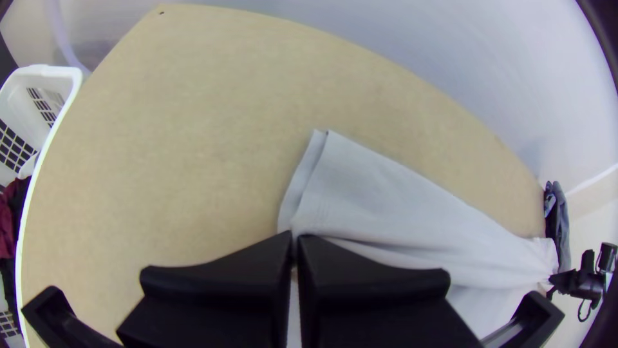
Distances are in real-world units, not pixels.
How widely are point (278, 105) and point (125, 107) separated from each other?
13.6 centimetres

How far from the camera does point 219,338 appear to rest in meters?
0.031

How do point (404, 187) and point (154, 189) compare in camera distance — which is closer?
point (154, 189)

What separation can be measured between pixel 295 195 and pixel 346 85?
4.92 inches

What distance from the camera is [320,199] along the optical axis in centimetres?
15.5

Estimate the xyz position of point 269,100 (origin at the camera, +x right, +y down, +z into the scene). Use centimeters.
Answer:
(-2.0, -6.4, 17.4)

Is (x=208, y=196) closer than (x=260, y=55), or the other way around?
(x=208, y=196)

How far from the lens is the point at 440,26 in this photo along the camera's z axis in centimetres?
22.0

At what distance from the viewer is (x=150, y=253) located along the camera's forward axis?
0.389 ft

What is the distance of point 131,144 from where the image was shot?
0.449 ft

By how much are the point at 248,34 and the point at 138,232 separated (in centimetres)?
21.3

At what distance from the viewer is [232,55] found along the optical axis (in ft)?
0.600

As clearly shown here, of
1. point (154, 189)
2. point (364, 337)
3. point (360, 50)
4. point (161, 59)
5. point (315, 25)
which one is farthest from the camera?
point (315, 25)

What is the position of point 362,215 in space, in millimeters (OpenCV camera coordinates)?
(51, 28, 158)

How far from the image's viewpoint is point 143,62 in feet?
0.529

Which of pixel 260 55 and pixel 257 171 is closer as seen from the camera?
pixel 257 171

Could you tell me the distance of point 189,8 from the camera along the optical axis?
199 millimetres

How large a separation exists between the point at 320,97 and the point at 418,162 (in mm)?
112

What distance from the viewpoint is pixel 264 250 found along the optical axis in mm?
74

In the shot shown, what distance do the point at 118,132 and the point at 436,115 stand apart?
1.101 ft

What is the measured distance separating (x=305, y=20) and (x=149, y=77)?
24.5 centimetres

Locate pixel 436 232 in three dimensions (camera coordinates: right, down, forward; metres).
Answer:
(0.131, 0.050, 0.168)

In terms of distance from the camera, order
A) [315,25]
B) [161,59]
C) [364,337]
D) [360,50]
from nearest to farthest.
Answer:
[364,337]
[161,59]
[360,50]
[315,25]
